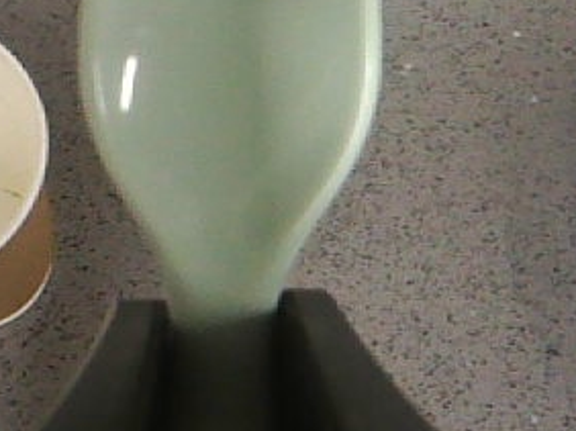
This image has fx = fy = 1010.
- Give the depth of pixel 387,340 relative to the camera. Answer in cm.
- 41.5 centimetres
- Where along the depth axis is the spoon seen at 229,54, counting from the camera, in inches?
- 4.7 inches
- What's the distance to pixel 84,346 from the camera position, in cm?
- 40.5 centimetres
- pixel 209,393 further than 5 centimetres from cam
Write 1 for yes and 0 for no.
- 1
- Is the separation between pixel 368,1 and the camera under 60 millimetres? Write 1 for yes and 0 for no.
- 0
